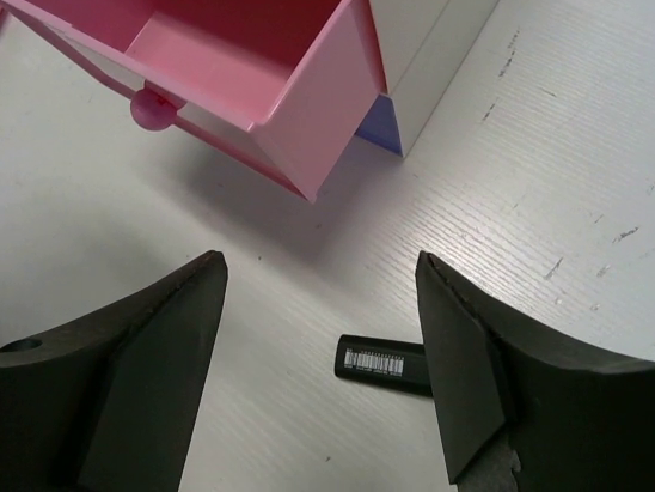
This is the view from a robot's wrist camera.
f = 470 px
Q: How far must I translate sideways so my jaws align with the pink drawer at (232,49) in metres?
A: 0.051 m left
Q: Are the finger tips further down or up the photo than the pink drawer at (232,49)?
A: down
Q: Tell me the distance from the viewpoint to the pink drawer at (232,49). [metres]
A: about 0.243 m
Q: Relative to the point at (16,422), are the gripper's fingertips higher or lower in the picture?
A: higher
